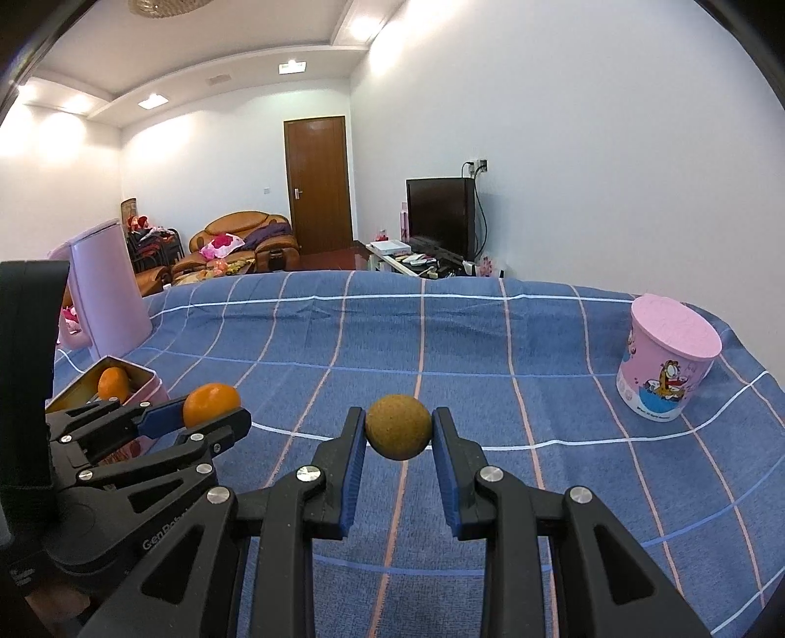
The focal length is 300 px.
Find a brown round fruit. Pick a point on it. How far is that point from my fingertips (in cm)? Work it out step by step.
Where the fingertips would meet: at (398, 420), depth ≈ 12.9 cm
Brown round fruit: at (399, 428), depth ≈ 10.4 cm
Ahead = object depth − fingertip depth = 10.4 − 12.9 = -2.5 cm
Right of the fingertips ≈ 0.0 cm
Down from the fingertips ≈ -0.4 cm
Distance = √(ahead² + right² + down²) = √((-2.5)² + 0.0² + (-0.4)²) = 2.5 cm
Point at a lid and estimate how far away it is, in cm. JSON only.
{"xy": [652, 317], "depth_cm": 18.8}
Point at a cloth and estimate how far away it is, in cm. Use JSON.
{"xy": [342, 342], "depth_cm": 32.0}
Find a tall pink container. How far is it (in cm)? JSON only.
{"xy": [650, 390], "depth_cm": 18.4}
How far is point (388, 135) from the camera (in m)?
2.423
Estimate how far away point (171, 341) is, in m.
0.357
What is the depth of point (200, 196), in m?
3.163
